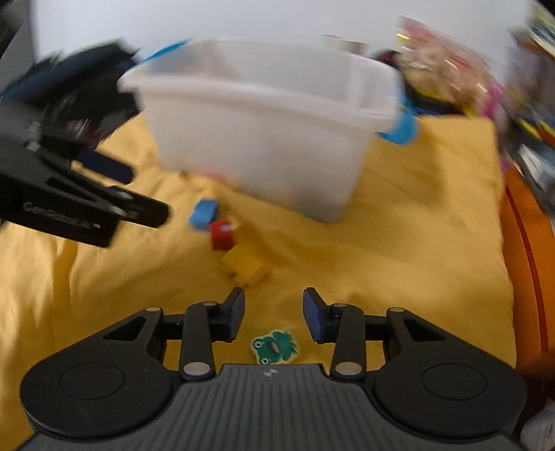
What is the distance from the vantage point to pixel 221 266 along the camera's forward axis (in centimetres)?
20.7

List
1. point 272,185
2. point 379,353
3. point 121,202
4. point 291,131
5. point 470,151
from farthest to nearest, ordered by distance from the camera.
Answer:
point 470,151
point 272,185
point 291,131
point 379,353
point 121,202

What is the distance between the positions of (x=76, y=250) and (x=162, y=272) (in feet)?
0.351

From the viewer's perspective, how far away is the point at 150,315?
81 millimetres

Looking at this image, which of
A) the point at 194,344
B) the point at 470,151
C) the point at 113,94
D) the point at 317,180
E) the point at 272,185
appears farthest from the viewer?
the point at 113,94

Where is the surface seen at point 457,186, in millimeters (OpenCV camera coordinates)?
(254, -67, 293)

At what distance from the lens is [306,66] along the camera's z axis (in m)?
0.274

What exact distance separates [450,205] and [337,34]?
0.527 meters

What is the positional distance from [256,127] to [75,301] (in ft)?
0.725

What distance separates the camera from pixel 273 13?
516 mm

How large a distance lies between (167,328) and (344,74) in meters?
0.316

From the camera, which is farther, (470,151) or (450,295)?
(470,151)

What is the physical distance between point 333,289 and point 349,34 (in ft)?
2.089

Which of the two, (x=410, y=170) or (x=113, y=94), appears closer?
(x=410, y=170)

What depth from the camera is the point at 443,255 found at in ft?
0.762

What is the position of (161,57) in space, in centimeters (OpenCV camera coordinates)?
(-13.5, -20.9, 22.8)

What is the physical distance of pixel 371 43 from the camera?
481mm

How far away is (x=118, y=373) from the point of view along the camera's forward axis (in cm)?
4.8

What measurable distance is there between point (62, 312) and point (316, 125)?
0.864ft

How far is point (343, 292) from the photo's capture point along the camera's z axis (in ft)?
0.658

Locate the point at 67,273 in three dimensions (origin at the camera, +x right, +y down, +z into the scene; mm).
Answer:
(-200, 37, 185)

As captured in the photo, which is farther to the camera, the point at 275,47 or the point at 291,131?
the point at 275,47

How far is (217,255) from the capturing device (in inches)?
8.74
